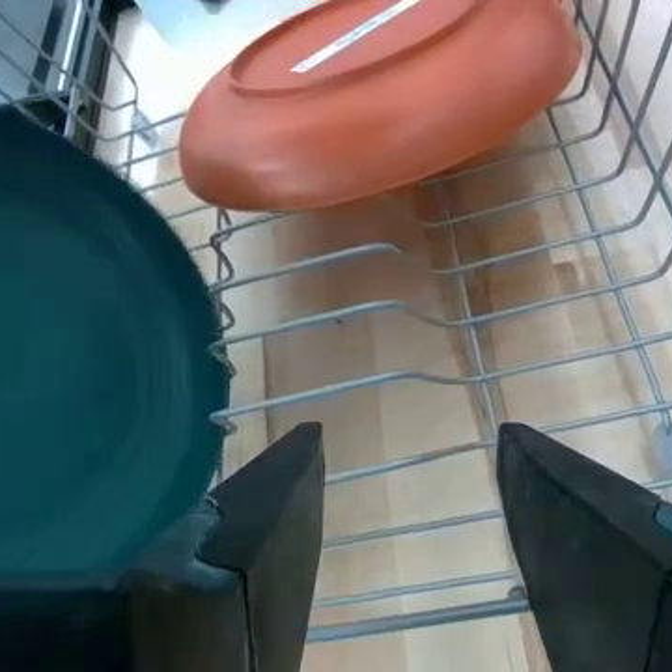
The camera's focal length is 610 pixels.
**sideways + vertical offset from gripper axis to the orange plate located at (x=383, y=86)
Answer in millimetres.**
left by 1mm, up by 68mm

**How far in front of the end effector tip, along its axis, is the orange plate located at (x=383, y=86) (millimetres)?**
149mm

